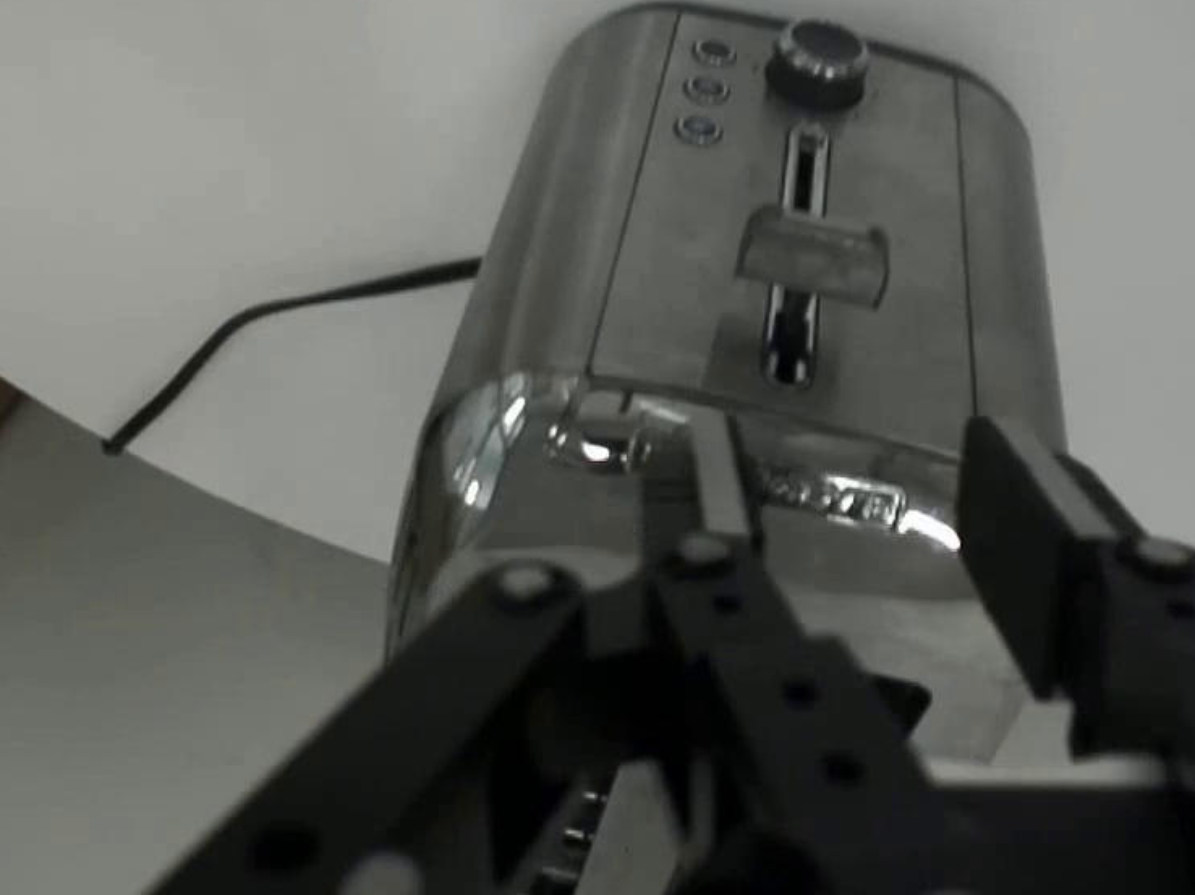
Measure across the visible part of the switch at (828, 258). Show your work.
Physical span ≈ 3.1 cm
Edge pixels: (741, 238), (890, 272)
Span in the image = √((890 − 741)² + (272 − 238)²) = 153 px
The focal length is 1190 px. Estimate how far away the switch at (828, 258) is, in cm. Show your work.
Distance from the camera = focal length × physical span ÷ span in the image = 1190 × 3.1 ÷ 153 = 24.1 cm
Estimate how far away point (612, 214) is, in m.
0.272
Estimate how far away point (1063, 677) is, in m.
0.136
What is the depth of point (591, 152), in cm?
29.2
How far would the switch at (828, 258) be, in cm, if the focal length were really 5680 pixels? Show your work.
Distance from the camera = focal length × physical span ÷ span in the image = 5680 × 3.1 ÷ 153 = 115.1 cm
